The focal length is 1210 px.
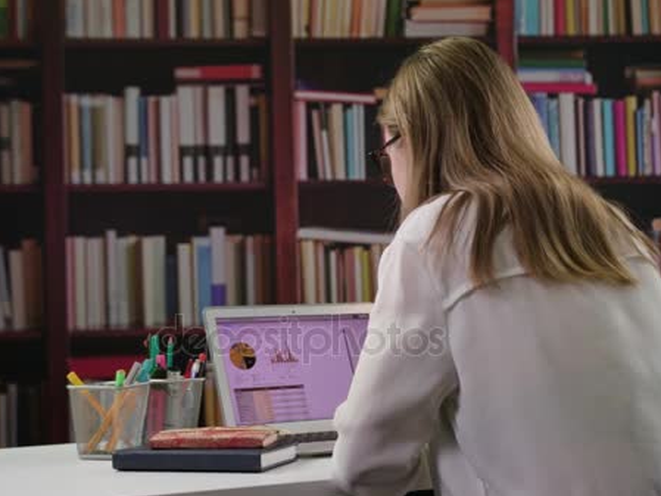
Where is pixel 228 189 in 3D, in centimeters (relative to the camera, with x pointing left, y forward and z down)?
(32, 385, -19)

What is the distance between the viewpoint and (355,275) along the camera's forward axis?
392cm

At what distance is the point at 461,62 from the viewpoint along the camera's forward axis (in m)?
1.69

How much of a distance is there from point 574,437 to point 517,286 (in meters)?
0.19

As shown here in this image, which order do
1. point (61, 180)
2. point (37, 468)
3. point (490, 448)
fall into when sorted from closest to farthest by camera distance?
1. point (490, 448)
2. point (37, 468)
3. point (61, 180)

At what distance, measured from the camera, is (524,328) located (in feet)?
4.85

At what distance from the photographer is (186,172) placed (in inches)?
151

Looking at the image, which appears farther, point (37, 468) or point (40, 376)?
point (40, 376)

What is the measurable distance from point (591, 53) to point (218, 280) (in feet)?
5.01

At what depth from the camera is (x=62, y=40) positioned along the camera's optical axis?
3.78m

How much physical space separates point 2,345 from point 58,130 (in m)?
0.77

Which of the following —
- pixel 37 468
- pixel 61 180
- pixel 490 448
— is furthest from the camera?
pixel 61 180

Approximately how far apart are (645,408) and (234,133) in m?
2.54

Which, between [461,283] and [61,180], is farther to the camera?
[61,180]

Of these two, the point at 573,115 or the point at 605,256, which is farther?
the point at 573,115

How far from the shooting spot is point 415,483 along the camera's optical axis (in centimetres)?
168

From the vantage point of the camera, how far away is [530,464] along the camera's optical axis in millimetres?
1459

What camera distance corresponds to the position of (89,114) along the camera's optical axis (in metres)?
3.81

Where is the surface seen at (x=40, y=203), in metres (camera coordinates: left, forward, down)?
(0.97, 4.02, -0.15)

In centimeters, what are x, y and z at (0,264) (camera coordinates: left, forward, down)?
(103, 376, 5)

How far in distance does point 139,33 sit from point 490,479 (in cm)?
268

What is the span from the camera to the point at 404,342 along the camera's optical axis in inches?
58.9

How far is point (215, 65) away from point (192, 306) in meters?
0.84
